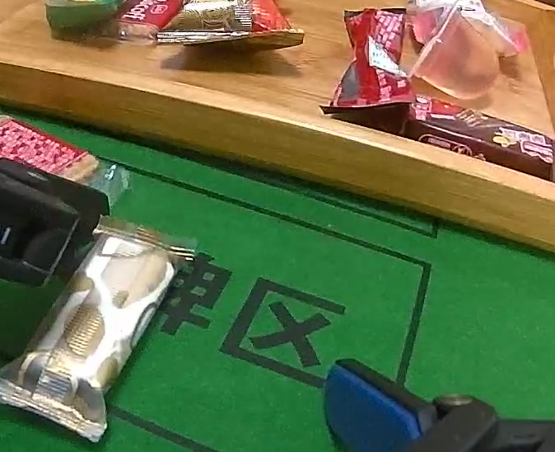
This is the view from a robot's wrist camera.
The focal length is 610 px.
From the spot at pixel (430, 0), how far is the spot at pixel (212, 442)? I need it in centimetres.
29.7 centimetres

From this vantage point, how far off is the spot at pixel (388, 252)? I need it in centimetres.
21.5 centimetres

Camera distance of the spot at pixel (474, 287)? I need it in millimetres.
208 millimetres

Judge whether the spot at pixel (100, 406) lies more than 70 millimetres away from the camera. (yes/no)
yes

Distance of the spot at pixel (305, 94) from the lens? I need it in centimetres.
26.9 centimetres

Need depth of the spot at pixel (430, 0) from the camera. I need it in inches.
13.8 inches

